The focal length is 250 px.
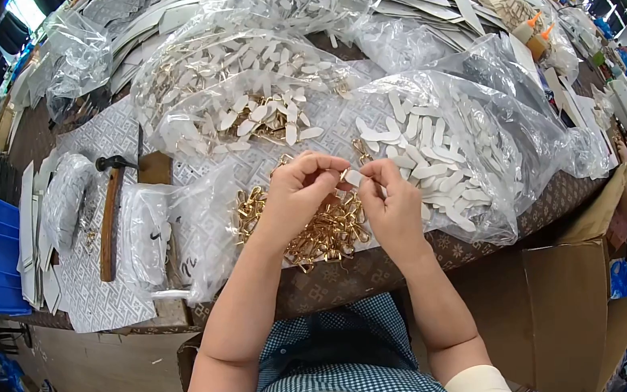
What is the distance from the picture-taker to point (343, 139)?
392mm

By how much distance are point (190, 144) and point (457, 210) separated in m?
0.46

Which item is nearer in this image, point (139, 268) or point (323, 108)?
point (139, 268)

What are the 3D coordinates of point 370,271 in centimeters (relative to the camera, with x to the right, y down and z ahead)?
(8.2, 11.0, 33.9)

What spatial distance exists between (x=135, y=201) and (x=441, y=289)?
46.0cm

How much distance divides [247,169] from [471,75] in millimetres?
474

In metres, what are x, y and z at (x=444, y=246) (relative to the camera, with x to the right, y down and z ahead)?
(0.208, 0.081, 0.346)

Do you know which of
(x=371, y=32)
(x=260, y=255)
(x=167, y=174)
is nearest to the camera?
(x=260, y=255)

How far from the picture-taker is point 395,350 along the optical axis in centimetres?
39.2

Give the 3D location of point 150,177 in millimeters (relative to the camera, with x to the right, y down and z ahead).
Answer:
(-295, -33, 372)

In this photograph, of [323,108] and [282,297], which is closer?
[282,297]

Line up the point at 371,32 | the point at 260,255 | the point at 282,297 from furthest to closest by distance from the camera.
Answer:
the point at 371,32
the point at 282,297
the point at 260,255

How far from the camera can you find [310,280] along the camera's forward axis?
1.103 ft

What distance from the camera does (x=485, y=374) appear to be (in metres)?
0.18

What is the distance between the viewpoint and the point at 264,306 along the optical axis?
28.3cm

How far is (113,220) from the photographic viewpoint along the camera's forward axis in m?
0.35

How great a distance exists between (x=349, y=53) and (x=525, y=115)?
1.205 ft

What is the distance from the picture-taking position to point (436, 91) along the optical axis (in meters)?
0.39

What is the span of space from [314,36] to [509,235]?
0.55 m

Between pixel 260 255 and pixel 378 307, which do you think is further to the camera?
pixel 378 307

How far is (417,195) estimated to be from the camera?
0.866 feet

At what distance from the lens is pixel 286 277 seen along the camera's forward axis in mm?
340

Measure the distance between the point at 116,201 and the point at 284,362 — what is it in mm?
425
